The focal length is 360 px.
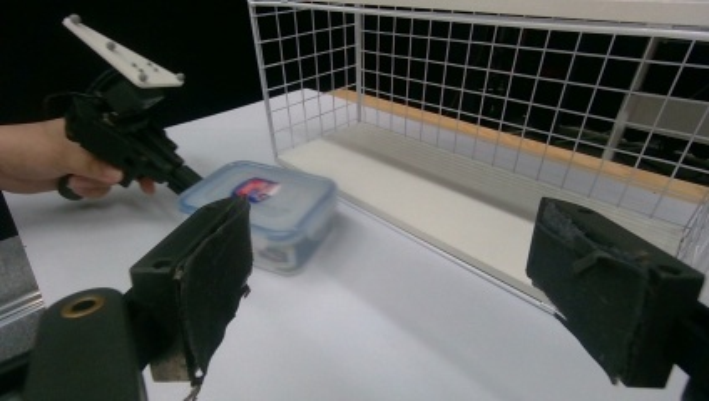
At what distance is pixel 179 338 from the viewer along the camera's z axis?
0.221 ft

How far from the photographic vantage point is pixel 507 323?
0.26m

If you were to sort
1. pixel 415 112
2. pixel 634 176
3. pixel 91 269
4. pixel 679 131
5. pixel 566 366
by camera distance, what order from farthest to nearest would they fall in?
pixel 415 112 > pixel 634 176 > pixel 679 131 > pixel 91 269 > pixel 566 366

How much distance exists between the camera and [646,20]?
0.18 metres

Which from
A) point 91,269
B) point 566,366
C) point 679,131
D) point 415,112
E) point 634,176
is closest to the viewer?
point 566,366

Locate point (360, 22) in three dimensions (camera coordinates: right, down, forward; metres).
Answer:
(0.010, -0.245, 0.494)

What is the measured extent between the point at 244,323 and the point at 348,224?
13.8cm

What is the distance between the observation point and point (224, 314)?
3.23 inches

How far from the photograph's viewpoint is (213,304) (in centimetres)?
7.6

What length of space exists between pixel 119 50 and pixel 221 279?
320 mm

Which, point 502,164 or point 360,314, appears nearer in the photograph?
point 360,314

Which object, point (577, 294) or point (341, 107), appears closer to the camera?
point (577, 294)

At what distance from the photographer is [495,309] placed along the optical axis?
10.55 inches

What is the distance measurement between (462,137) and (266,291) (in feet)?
1.08

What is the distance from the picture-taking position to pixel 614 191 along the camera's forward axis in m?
0.38

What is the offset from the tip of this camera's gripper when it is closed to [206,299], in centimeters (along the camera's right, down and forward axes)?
(-3.9, 1.2, -3.9)

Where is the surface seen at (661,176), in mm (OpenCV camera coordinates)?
(323, -26, 377)

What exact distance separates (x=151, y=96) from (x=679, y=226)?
0.49 meters

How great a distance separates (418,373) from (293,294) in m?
0.11

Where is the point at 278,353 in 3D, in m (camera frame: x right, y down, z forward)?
(-0.050, 0.102, 0.242)

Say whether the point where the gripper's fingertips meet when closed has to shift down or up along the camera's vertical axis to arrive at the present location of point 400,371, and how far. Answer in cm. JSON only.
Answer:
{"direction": "down", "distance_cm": 10.0}

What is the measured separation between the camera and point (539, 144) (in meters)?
0.45

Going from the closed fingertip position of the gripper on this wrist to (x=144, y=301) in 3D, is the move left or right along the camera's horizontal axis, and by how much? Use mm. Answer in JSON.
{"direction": "left", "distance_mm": 47}

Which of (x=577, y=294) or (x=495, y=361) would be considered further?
(x=495, y=361)

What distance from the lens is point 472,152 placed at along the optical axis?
449mm

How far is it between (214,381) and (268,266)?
9.8 centimetres

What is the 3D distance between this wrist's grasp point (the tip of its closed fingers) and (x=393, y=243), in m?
0.23
